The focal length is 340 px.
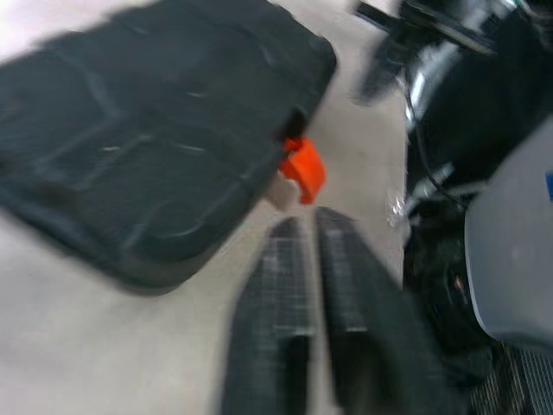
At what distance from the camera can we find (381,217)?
0.281 meters

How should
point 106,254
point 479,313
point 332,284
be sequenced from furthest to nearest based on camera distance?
point 479,313 → point 106,254 → point 332,284

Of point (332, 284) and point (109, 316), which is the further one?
point (109, 316)

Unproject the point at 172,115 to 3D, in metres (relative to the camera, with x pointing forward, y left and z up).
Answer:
(0.172, 0.053, 0.047)

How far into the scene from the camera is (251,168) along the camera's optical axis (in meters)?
0.177

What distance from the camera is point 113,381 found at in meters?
0.149

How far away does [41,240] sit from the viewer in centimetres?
16.3

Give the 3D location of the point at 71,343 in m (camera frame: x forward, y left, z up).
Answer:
(0.149, 0.091, -0.060)

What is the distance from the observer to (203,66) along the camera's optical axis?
201 millimetres

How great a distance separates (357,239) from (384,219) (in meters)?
0.216

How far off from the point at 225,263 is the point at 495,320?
0.719 feet

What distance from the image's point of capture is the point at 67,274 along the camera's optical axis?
6.34 inches

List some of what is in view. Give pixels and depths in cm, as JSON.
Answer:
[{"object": "orange latch", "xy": [302, 169], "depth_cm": 21.4}]

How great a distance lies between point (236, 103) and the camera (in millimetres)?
196

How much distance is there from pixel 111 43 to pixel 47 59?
0.034m

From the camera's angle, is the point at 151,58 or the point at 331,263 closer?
the point at 331,263

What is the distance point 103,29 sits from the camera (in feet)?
0.607

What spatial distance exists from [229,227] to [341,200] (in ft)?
0.422
